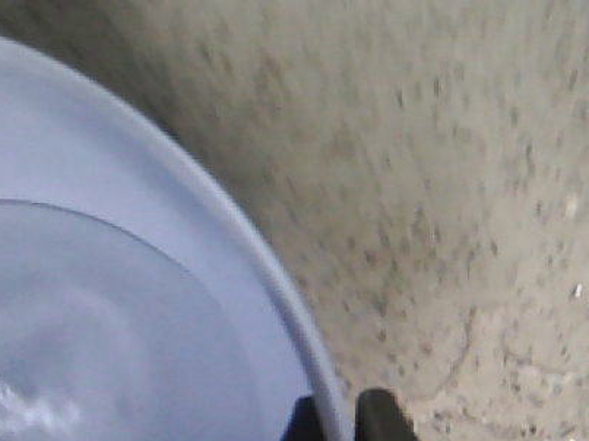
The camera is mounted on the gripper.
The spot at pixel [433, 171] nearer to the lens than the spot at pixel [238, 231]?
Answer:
no
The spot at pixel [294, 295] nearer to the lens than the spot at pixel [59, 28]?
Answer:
yes
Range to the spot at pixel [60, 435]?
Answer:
6.3 inches
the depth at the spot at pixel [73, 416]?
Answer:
6.3 inches
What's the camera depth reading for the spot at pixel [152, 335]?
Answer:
6.2 inches
